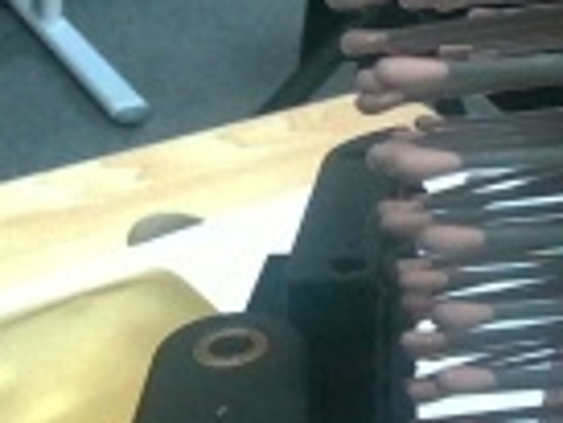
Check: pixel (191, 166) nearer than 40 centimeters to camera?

no

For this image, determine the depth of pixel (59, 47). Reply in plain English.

The range from the camera to pixel (59, 47) is 177.2 centimeters.

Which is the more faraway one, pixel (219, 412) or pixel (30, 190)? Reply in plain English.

Comparing how far pixel (219, 412) and pixel (30, 190) are from the camera, the farther is pixel (30, 190).

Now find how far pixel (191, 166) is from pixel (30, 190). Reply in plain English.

Measured in 3D, the distance from pixel (30, 190) to pixel (191, 166) is 9.2 centimeters.

